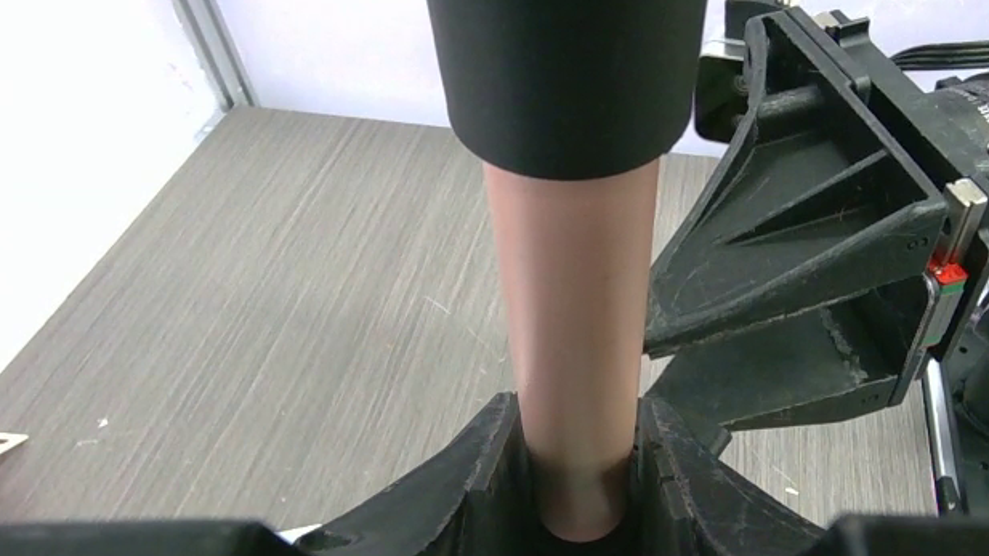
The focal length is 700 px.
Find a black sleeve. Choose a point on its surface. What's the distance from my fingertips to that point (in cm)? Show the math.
Where the fingertips would meet: at (577, 411), depth ≈ 14.9 cm
Black sleeve: at (563, 18), depth ≈ 6.3 cm
Ahead = object depth − fingertip depth = 6.3 − 14.9 = -8.6 cm
Right of the fingertips ≈ 0.0 cm
Down from the fingertips ≈ -4.6 cm
Distance = √(ahead² + right² + down²) = √((-8.6)² + 0.0² + (-4.6)²) = 9.8 cm
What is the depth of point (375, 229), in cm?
63.1
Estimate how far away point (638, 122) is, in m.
0.074
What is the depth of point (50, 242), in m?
0.583
